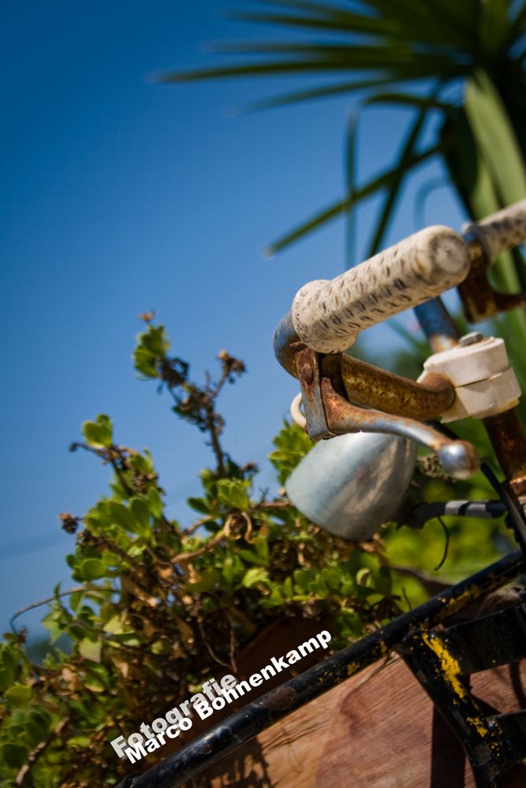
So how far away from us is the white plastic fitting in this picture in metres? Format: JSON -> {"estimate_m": 0.675}
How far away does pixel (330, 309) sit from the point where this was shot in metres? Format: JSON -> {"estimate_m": 0.593}
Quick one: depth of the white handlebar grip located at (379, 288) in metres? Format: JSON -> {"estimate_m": 0.565}
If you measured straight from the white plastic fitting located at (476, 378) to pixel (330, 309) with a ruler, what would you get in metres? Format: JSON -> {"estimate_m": 0.133}
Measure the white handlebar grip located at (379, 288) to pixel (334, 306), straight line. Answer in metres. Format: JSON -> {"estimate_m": 0.035}
